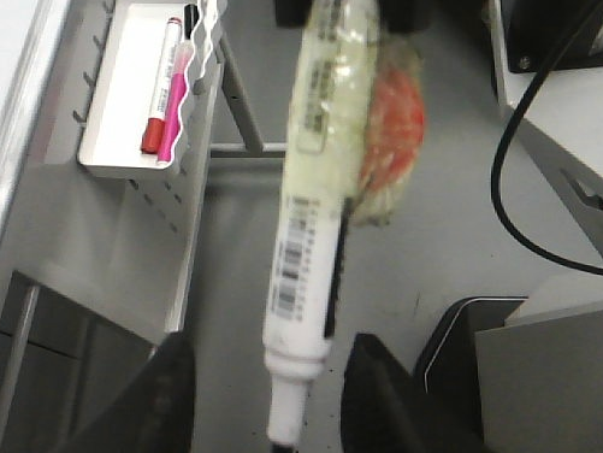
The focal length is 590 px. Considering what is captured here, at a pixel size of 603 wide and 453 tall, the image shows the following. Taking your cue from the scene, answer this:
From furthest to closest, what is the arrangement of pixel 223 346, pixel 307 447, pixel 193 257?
pixel 223 346 → pixel 307 447 → pixel 193 257

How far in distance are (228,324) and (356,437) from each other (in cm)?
102.9

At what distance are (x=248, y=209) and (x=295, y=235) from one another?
1096mm

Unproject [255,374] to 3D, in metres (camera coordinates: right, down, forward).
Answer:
(-0.083, 0.265, 1.074)

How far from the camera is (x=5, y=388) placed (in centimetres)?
40.5

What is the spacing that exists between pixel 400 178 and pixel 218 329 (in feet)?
3.347

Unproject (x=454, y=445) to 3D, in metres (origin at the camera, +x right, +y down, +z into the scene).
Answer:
(0.020, 0.028, 0.080)

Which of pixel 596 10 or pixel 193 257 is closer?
pixel 596 10

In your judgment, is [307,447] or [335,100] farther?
[307,447]

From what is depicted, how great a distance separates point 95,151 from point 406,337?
2.366ft

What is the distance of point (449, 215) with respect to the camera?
3.760ft

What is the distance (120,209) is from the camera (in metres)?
0.574

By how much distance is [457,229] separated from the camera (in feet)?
3.716

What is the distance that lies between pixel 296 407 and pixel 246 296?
1022 mm

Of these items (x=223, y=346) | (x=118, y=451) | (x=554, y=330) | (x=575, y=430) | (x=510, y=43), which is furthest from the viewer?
(x=223, y=346)

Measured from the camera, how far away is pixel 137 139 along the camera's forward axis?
50.9cm

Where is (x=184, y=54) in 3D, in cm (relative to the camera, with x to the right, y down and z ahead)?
(-10.8, -15.9, 54.3)

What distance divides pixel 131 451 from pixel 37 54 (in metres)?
0.359

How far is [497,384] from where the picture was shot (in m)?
0.797

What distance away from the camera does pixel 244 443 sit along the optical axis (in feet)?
3.386

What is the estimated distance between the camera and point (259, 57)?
133.5 centimetres

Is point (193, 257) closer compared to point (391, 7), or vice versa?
point (391, 7)

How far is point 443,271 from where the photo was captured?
1.104m
